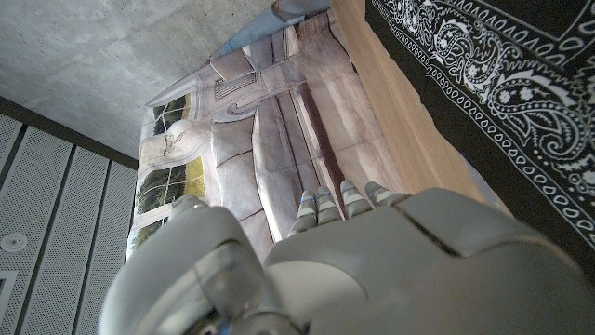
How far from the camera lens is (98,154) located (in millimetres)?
1309

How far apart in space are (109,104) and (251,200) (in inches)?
43.45

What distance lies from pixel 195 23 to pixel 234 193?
71.6cm

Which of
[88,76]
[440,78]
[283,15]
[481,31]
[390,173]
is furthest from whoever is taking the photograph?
[88,76]

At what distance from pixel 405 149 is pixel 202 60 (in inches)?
39.26

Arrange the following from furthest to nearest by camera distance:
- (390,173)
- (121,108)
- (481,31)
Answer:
1. (121,108)
2. (390,173)
3. (481,31)

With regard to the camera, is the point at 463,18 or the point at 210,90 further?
the point at 210,90

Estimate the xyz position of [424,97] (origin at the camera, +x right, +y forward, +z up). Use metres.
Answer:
(0.199, 0.313, 0.105)

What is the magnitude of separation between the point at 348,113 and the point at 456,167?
39.8cm

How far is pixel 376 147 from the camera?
1.900 feet

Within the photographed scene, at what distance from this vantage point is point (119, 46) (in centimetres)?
89.3

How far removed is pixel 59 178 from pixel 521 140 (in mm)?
1741

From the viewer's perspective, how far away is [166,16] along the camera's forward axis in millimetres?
832

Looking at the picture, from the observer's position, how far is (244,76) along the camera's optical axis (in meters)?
0.88

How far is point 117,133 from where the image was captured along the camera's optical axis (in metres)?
1.31

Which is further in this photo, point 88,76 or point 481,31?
point 88,76

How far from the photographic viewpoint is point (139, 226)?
2.170 ft

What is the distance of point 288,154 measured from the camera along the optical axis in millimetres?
633

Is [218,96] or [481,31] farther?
[218,96]

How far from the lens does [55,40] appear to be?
0.84 metres

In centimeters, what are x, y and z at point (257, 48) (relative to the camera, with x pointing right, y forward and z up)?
(-15.1, 88.9, 48.9)

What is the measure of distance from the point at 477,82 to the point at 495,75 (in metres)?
0.02

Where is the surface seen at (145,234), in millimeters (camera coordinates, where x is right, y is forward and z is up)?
(-458, 642, -178)
